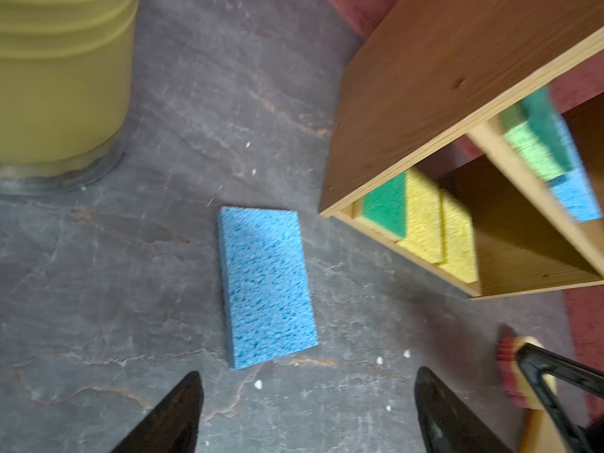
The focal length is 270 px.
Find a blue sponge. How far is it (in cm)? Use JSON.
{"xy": [266, 289], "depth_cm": 22.7}
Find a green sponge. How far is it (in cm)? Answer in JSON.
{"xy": [380, 207], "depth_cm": 30.8}
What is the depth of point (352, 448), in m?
0.245
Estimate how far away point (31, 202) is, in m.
0.169
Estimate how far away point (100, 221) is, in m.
0.187
